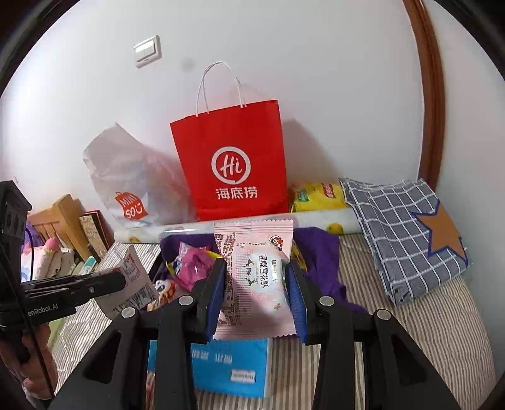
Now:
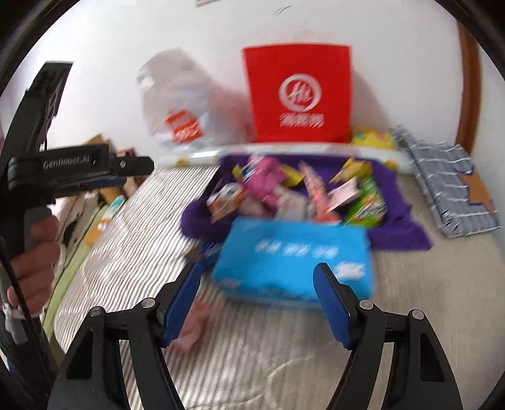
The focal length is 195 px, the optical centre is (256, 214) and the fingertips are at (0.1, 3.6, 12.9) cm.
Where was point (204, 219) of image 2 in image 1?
[142, 311]
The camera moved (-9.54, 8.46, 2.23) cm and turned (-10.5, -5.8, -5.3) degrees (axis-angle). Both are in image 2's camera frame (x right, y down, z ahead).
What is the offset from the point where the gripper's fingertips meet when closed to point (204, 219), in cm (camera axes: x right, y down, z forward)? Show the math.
Match in image 1: (142, 311)
Lens distortion: too large to triangulate
Depth by eye: about 26.8 cm
Right of the camera: about -7.4 cm
Down from the camera: about 0.7 cm
Offset = (right, down, depth) - fingertips = (-7.4, 0.7, 26.8) - (0.1, 3.6, 12.9) = (-7.5, -2.9, 13.9) cm
If I closed now, would that point be between the fingertips? no
